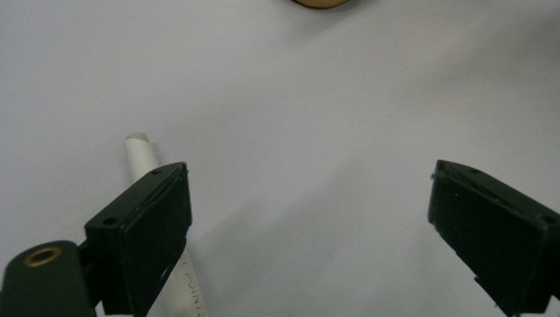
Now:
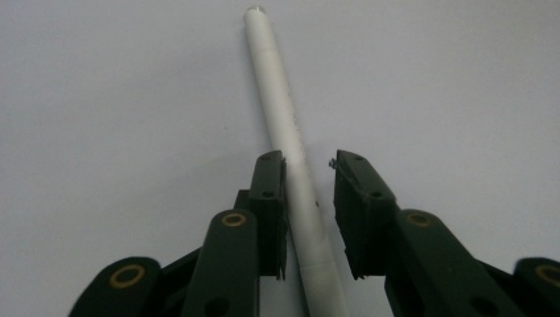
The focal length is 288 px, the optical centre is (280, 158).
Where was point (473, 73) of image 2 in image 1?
[358, 149]
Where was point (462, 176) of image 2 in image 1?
[368, 260]
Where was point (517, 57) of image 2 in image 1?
[393, 125]
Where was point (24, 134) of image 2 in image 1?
out of view
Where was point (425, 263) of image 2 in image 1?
on the gripper
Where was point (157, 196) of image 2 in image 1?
out of view
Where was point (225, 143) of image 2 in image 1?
hidden
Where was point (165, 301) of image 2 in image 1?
on the gripper
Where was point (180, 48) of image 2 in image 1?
[60, 191]
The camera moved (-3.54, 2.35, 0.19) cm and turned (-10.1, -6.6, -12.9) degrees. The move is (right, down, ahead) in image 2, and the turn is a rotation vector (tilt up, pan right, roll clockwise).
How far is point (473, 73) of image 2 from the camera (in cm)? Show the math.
Match in image 1: (358, 149)
Lens distortion: small
Without the rotation = (358, 149) rotated by (10.1, 6.6, 12.9) degrees = (402, 119)
Parallax in x = 402 − 473 = -71 px
Pixels from centre = 402 − 280 = 122 px
Depth = (focal length × move right − pixels from centre × move ahead) / parallax = (288 × (-3.54) − 122 × 0.19) / (-71) = (-1019.52 − 23.18) / (-71) = -1042.7 / (-71) = 14.7 cm
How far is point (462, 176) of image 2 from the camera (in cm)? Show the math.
Match in image 1: (368, 260)
Lens distortion: small
Without the rotation = (368, 260) rotated by (10.1, 6.6, 12.9) degrees = (380, 229)
Parallax in x = 380 − 462 = -82 px
Pixels from centre = 380 − 280 = 100 px
Depth = (focal length × move right − pixels from centre × move ahead) / parallax = (288 × (-3.54) − 100 × 0.19) / (-82) = (-1019.52 − 19) / (-82) = -1038.52 / (-82) = 12.7 cm
